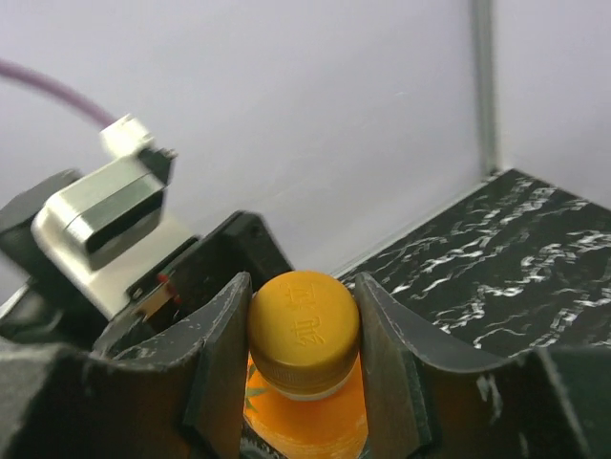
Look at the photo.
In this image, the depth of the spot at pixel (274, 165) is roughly 69 cm.
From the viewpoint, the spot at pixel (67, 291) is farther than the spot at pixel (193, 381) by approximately 16 cm.
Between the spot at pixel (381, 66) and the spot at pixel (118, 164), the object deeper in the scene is the spot at pixel (381, 66).
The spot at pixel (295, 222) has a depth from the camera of 77 cm.
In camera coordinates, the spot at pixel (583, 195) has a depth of 74 cm.
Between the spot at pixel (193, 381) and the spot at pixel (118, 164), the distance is 12 cm.
